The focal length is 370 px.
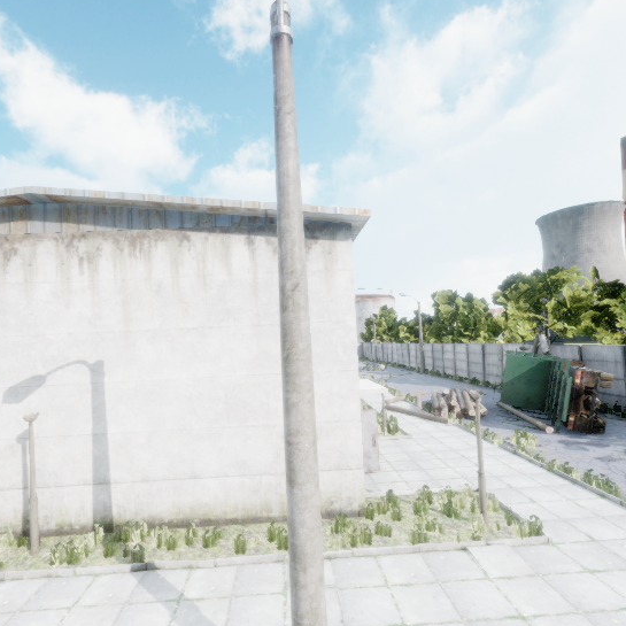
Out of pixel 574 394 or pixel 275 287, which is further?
pixel 574 394

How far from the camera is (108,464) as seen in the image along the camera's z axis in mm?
9246

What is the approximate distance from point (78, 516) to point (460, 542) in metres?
9.50

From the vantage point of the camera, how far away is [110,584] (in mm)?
7045

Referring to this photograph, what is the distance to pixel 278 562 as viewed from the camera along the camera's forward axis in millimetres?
7704

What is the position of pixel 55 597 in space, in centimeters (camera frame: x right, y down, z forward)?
(-506, 560, 665)

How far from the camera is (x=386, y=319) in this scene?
2941 inches

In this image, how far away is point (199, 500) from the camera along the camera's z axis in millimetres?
9364

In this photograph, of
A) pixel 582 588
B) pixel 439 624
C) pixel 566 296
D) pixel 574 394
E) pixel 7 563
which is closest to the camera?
pixel 439 624

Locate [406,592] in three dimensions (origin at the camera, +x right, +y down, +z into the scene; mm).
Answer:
(1738, 5262, 6712)

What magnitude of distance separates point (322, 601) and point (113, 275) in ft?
29.3

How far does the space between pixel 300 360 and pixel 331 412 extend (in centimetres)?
595

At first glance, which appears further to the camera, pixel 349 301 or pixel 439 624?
pixel 349 301

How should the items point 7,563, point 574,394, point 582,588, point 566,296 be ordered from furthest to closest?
1. point 566,296
2. point 574,394
3. point 7,563
4. point 582,588

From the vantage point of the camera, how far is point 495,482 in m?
11.7

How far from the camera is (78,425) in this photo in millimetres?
9260

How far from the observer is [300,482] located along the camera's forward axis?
4179 millimetres

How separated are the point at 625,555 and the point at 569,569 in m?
1.49

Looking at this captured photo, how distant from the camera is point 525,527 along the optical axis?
8.27m

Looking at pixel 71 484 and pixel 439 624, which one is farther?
pixel 71 484

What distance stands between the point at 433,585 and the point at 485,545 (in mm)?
1911

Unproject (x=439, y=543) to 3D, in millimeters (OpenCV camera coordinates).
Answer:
(2802, 5166, 8061)

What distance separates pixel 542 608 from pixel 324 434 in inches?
212
